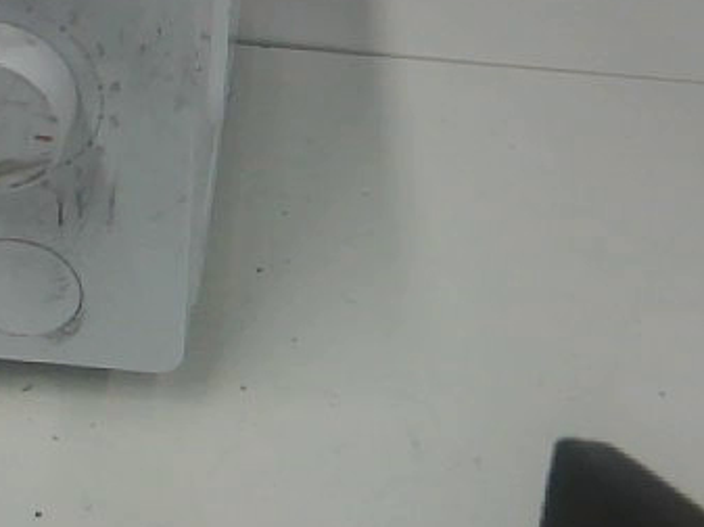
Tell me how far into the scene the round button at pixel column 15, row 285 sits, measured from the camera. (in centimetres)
28.9
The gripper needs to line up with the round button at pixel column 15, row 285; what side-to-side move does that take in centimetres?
left: 5.9
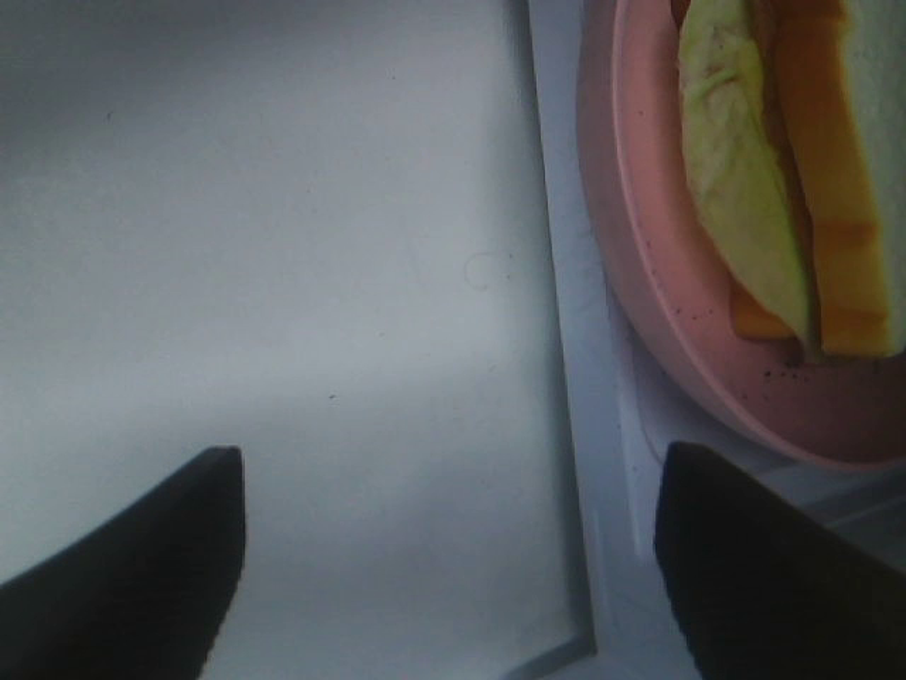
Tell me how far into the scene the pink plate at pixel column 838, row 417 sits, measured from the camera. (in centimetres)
22.8
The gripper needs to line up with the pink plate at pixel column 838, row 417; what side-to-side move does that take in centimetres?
right: 12.5
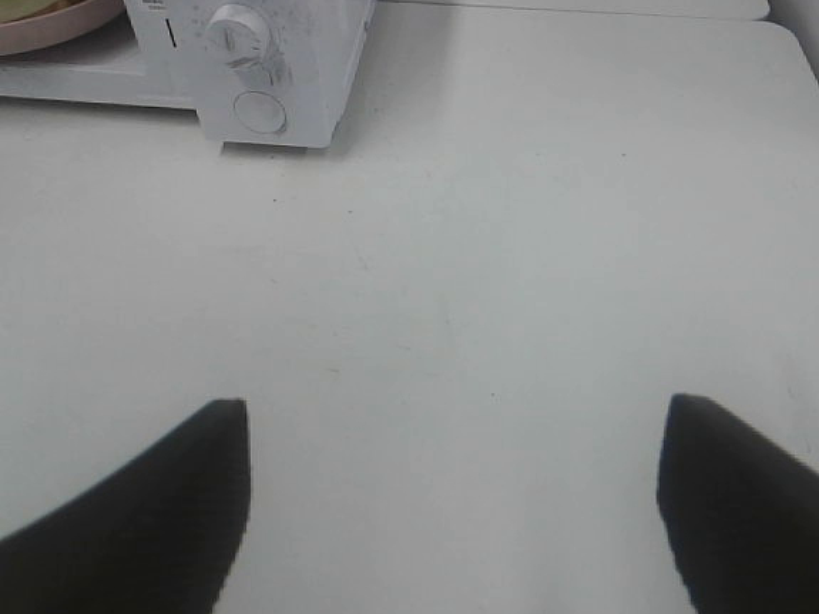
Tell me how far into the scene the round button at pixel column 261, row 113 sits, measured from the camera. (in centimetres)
50.4
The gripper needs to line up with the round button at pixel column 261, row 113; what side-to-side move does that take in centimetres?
left: 12.9
